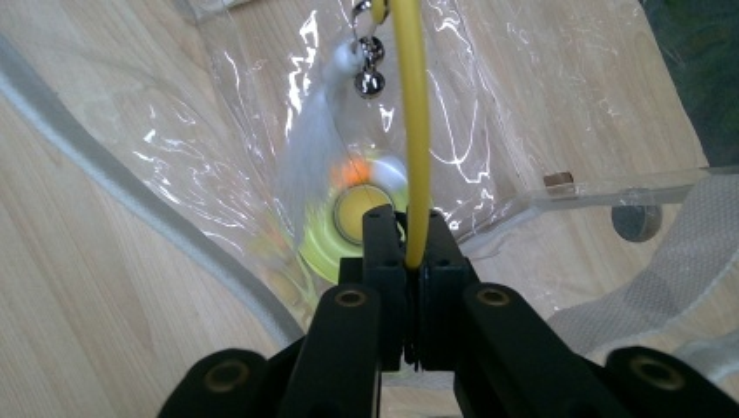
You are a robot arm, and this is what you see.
(1) What distance separates the white feather from the camera? A rough figure will do. Answer in a sentence.
Solution: Measured from the camera, the white feather is 0.28 metres away.
(2) Estimate the distance between the camera and the white webbing strap @ (689, 242). A rough figure will do. Answer in a sentence.
Solution: The distance between the camera and the white webbing strap @ (689, 242) comes out to 0.15 metres.
